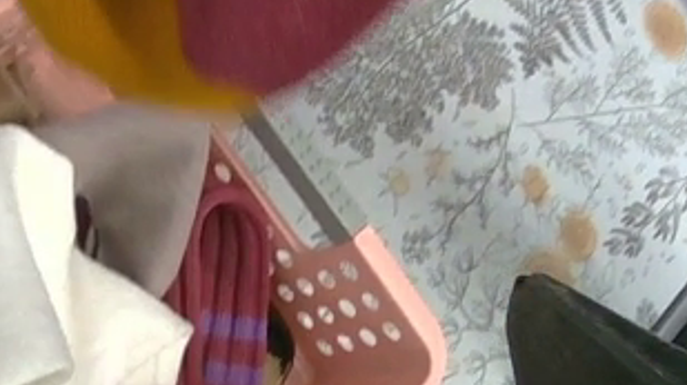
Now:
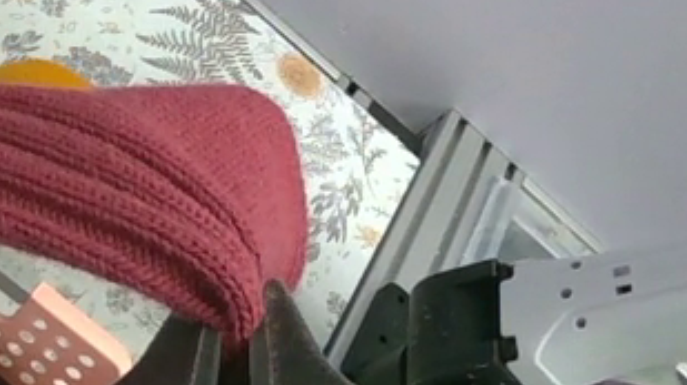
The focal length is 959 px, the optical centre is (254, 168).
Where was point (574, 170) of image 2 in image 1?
out of view
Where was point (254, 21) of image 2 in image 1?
out of view
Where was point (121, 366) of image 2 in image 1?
[428, 341]
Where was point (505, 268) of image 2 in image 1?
out of view
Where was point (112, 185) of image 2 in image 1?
moved
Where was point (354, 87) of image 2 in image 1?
out of view
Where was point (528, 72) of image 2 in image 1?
out of view
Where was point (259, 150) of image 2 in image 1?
moved
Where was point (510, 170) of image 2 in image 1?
out of view
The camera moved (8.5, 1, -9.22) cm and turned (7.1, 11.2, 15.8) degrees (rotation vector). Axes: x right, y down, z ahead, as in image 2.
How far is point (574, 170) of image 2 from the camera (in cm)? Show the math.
In image 1: out of view, so can't triangulate
Depth by eye ≈ 83.1 cm
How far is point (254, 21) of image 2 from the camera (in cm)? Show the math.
In image 1: out of view, so can't triangulate
Depth by eye ≈ 76.9 cm
